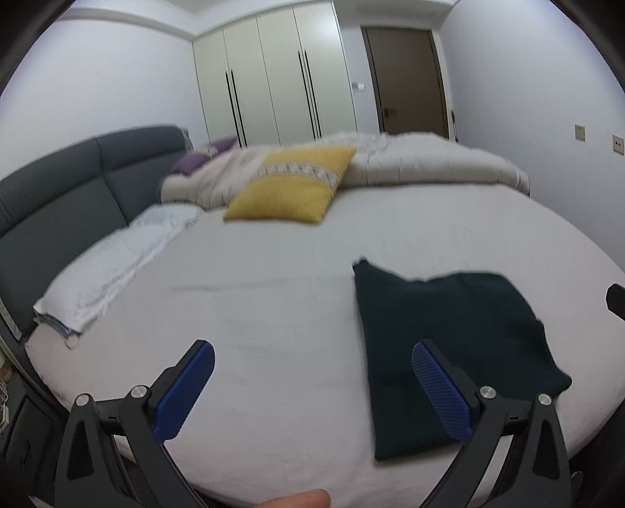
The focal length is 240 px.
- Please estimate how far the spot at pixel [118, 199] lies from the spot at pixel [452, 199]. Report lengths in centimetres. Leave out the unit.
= 169.0
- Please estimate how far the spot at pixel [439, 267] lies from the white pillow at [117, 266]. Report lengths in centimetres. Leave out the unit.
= 92.7
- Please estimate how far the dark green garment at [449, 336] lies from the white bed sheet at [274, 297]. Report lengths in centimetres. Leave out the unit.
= 28.4
